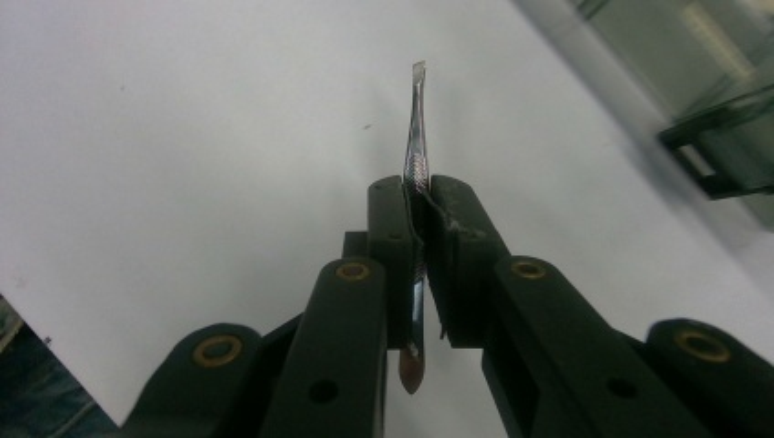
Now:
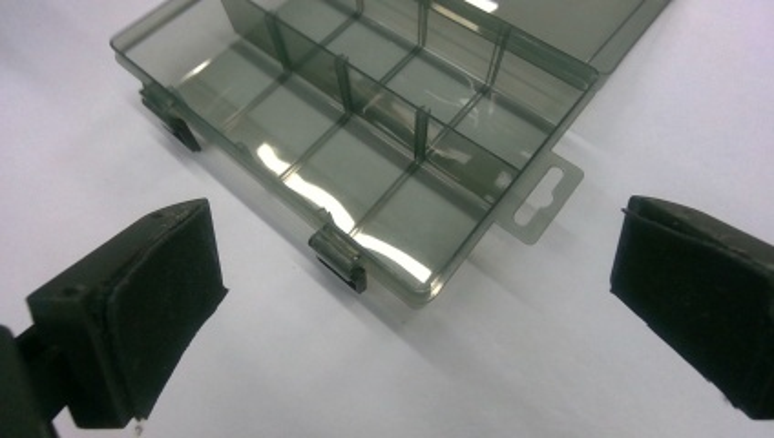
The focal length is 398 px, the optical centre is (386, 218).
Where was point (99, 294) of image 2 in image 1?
on the gripper
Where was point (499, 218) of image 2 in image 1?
out of view
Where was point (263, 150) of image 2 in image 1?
out of view
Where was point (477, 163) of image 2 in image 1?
out of view
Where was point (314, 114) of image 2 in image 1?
out of view
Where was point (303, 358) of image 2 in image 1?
[617, 271]
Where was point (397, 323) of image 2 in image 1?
[738, 245]
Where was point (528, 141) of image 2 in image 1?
out of view
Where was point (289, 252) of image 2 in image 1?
[603, 122]
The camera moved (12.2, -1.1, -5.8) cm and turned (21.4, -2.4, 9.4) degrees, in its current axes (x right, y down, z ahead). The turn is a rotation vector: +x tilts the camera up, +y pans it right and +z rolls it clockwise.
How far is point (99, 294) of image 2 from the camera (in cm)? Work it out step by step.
Same point in image 1: it moves with the camera, so can't triangulate
Estimated depth ≈ 5.7 cm
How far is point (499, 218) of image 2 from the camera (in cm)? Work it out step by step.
Same point in image 1: out of view, so can't triangulate
Estimated depth ≈ 15.5 cm
